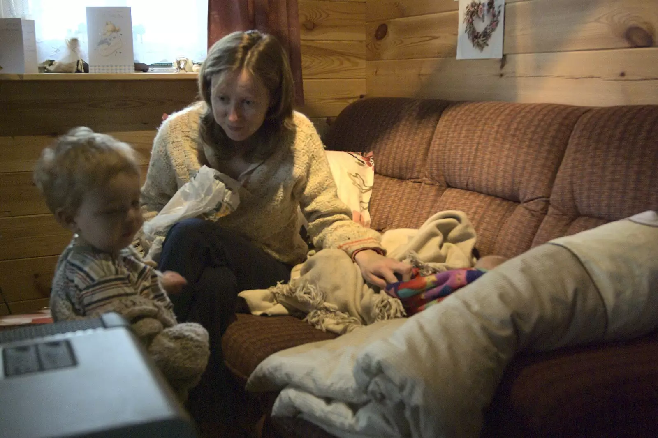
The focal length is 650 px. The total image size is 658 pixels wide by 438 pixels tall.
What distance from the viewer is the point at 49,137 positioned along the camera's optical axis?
8.08 ft

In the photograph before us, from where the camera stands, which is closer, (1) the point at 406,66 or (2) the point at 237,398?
(2) the point at 237,398

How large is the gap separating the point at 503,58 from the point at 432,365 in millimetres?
1511

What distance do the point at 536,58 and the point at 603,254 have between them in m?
1.06

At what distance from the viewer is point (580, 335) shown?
118 cm

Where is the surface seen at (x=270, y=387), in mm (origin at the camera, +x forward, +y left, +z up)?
(1437, 129, -373)

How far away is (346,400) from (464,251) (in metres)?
0.74

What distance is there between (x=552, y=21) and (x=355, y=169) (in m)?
0.84

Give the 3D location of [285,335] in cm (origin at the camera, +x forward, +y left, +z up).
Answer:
(161, 11, -29)

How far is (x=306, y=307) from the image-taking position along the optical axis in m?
1.75

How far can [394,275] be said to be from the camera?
5.53 ft

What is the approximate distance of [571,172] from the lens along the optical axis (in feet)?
5.65

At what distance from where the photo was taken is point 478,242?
1958 millimetres

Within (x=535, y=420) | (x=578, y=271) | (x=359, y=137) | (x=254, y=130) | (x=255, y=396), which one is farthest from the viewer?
(x=359, y=137)

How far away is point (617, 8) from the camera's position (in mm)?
1836

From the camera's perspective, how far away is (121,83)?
2545mm

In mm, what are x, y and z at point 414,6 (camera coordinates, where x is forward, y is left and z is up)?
(2684, -352, 878)

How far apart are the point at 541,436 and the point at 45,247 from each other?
2.08 m

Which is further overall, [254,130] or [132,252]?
[254,130]

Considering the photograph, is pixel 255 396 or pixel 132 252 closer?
pixel 132 252

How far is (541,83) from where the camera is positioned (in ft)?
6.97

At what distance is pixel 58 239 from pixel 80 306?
1.50m

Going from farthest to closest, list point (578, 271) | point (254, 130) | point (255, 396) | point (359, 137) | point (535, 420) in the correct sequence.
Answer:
point (359, 137), point (254, 130), point (255, 396), point (578, 271), point (535, 420)
